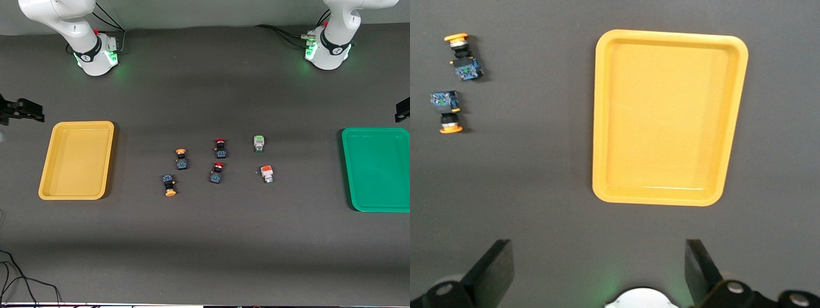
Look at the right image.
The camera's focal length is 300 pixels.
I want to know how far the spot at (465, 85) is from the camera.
Somewhere near 56 cm.
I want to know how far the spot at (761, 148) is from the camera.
Somewhere near 60 cm.
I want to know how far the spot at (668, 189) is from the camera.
Somewhere near 63 cm.
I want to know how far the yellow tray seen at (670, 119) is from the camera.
Somewhere near 58 cm.
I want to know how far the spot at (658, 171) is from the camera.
Somewhere near 62 cm.
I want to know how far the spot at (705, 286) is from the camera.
Somewhere near 12 cm.
